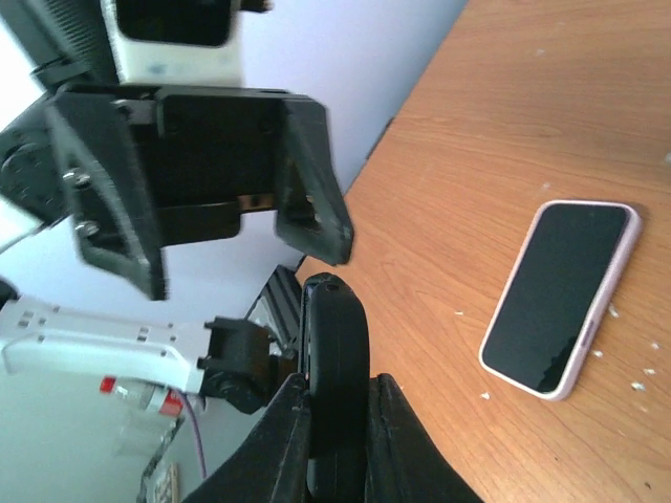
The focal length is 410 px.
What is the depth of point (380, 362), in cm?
44.6
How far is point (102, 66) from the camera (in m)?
0.213
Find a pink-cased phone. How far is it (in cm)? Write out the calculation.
Location: (634, 224)
Edges: (517, 387), (597, 201)
Span in the image = sqrt((597 - 517)**2 + (387 - 201)**2) = 202 px
Physical span ~ 15.2 cm
Depth = focal length * physical span / span in the image = 410 * 15.2 / 202 = 30.9 cm
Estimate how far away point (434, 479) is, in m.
0.054
